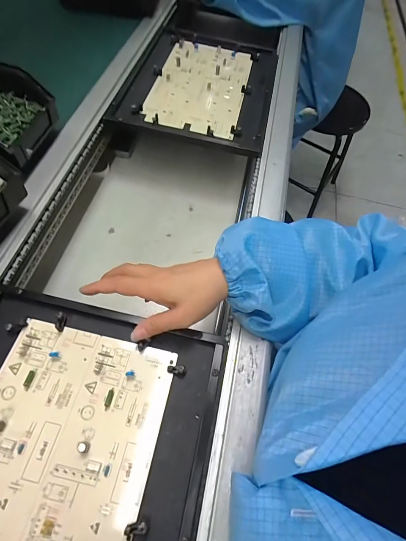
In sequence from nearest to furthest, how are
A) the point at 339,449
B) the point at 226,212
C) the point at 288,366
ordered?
1. the point at 339,449
2. the point at 288,366
3. the point at 226,212

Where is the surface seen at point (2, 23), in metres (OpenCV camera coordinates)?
(-0.516, -0.635, 0.757)

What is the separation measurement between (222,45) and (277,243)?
1.795 feet

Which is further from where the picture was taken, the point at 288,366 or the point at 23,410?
the point at 23,410

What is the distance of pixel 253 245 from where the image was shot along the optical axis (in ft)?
1.03

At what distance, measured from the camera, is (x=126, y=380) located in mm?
327

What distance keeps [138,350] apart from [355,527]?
9.63 inches

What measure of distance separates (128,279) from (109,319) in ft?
0.19

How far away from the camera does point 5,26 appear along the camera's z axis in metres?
0.76

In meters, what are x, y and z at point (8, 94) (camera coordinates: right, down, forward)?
(-0.282, -0.254, 0.431)

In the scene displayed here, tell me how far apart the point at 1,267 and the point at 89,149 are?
0.23 meters

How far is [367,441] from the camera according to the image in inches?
5.85

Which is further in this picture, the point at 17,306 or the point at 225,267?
the point at 17,306

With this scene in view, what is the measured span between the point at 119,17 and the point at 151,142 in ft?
1.20

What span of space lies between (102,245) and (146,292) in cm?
24.8

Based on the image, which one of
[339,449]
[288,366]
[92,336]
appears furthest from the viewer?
[92,336]

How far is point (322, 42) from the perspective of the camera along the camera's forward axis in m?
0.75

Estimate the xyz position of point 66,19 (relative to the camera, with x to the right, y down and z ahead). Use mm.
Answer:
(-313, -574, 672)

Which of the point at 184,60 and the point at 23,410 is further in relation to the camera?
the point at 184,60

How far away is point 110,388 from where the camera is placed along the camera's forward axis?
1.053 ft

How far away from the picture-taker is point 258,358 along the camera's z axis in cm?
34.2

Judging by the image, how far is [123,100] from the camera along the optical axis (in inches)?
21.24

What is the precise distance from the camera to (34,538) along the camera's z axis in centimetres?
26.4
